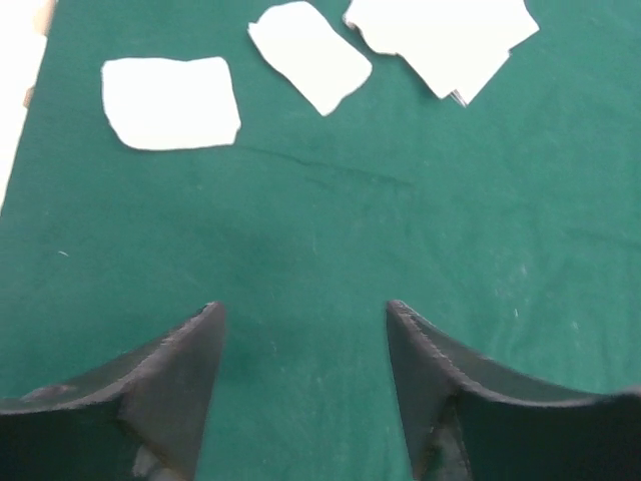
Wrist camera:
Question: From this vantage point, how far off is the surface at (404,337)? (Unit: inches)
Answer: Approx. 4.6 inches

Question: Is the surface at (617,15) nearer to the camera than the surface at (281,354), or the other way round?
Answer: The surface at (281,354)

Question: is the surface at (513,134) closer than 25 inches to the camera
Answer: Yes

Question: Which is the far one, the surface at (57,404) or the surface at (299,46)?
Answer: The surface at (299,46)

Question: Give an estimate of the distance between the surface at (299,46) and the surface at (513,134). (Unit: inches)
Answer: Approx. 6.6 inches

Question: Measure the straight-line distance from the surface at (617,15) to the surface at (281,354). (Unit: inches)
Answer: Approx. 16.0 inches

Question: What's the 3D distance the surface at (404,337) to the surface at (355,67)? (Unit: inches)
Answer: Approx. 7.7 inches

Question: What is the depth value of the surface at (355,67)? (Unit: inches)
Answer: Approx. 9.9 inches

